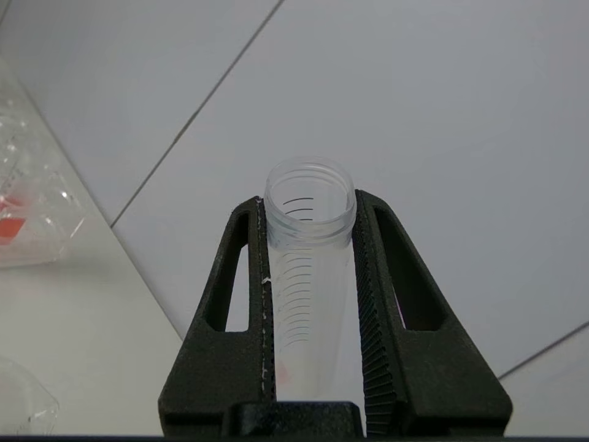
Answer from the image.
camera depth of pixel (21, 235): 36cm.
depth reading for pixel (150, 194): 49cm.
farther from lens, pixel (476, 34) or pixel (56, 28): Pixel (56, 28).
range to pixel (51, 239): 40cm.
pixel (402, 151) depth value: 37cm.
